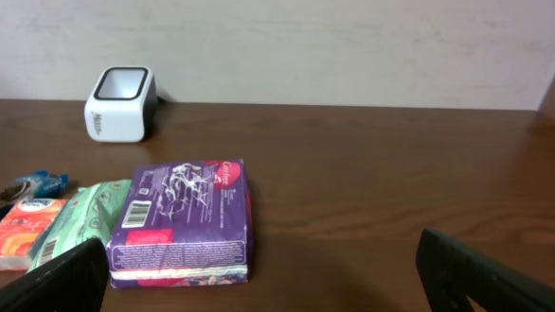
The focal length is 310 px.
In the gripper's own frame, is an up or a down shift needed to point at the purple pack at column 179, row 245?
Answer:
down
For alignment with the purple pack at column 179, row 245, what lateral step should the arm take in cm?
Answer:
6.1 to the left
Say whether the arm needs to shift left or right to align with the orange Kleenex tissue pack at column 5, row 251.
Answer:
left
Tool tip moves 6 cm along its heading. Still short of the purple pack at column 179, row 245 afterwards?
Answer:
Yes.
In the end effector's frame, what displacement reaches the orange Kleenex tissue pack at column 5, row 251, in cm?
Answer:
21.9 to the left, 12.0 down, 13.1 forward
